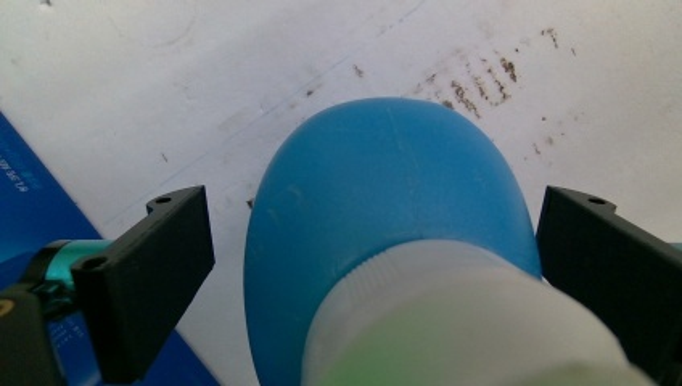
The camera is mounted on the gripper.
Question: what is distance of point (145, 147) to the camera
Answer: 0.205 m.

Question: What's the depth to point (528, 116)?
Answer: 0.222 m.

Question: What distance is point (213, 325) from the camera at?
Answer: 0.225 m.

